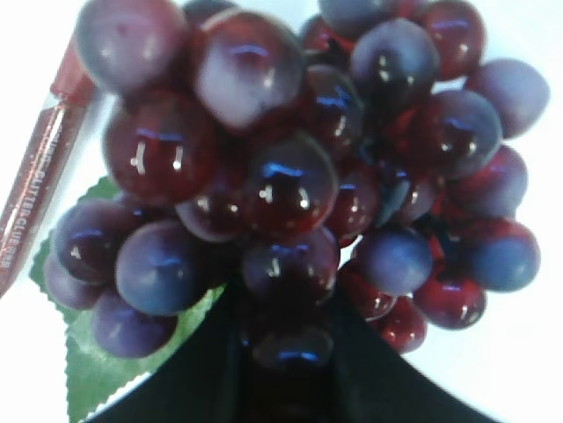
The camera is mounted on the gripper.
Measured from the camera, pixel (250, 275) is 90mm away.
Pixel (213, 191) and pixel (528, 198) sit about 153mm from each other.
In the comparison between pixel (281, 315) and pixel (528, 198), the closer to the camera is pixel (281, 315).
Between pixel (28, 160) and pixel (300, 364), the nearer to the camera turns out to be pixel (300, 364).
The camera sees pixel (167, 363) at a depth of 77mm.
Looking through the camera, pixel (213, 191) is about 85mm away.
